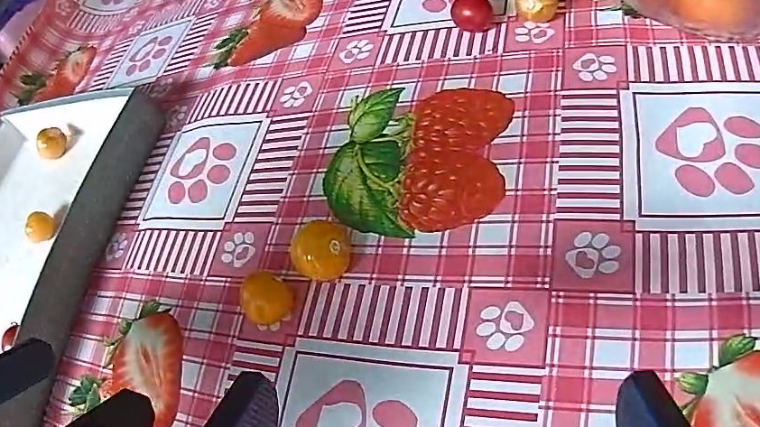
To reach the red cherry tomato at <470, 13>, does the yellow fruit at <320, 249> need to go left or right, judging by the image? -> right
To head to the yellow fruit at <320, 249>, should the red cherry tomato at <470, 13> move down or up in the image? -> down
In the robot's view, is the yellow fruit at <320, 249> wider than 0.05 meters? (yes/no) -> no
